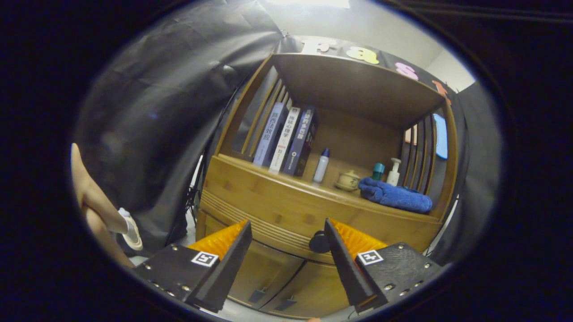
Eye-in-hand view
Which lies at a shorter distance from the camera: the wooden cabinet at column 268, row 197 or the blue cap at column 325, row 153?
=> wooden cabinet
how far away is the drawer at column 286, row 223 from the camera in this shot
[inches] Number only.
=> 9.1
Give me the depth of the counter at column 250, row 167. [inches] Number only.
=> 10.9
